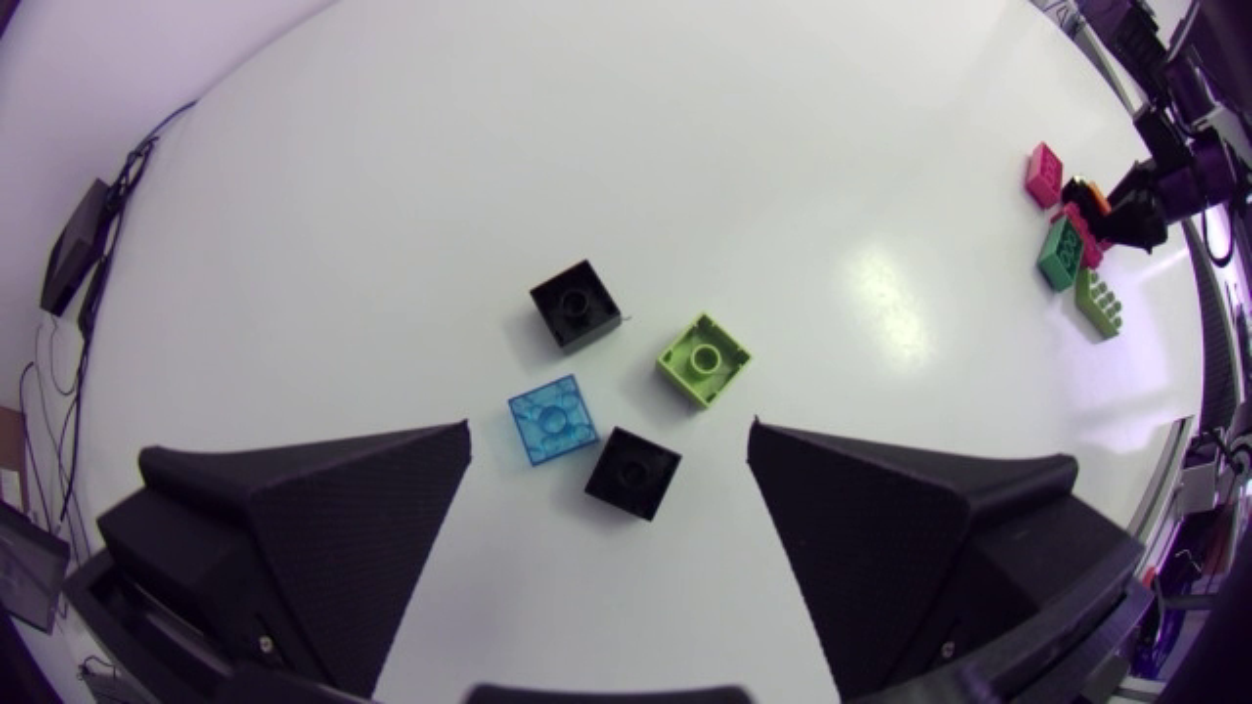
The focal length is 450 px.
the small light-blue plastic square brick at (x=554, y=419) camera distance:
188 mm
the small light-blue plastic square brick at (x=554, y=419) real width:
32 mm
